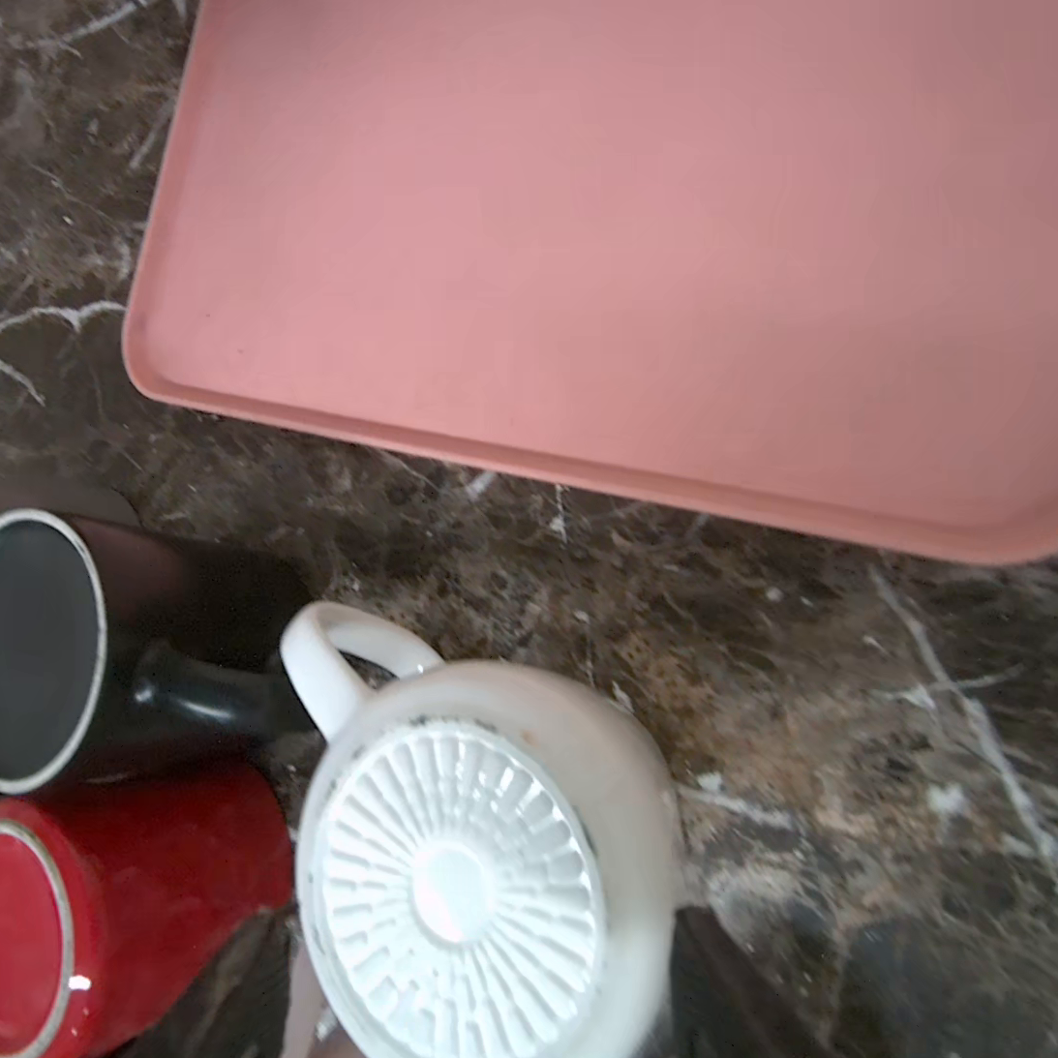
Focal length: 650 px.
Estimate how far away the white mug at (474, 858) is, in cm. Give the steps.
Actual span: about 8.8 cm
Edges: (297, 871), (675, 845)
Span in the image = sqrt((675 - 297)^2 + (871 - 845)^2) = 379 px
Distance = focal length * actual span / span in the image = 650 * 8.8 / 379 = 15.1 cm
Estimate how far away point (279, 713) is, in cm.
19.1
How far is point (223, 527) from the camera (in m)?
0.294
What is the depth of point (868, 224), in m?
0.197
